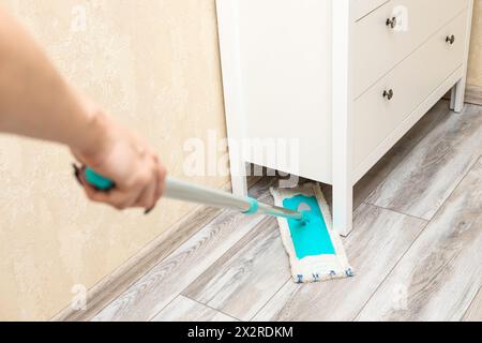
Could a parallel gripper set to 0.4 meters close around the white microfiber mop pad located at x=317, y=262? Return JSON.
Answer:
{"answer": true}
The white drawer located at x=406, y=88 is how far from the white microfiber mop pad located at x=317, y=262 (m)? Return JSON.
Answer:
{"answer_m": 0.7}
